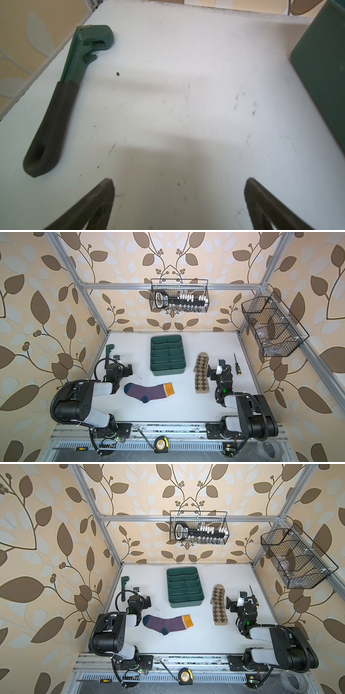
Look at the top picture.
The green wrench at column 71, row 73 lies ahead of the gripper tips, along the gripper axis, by 12.8 cm.
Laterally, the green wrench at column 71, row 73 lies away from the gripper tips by 14.9 cm to the left.
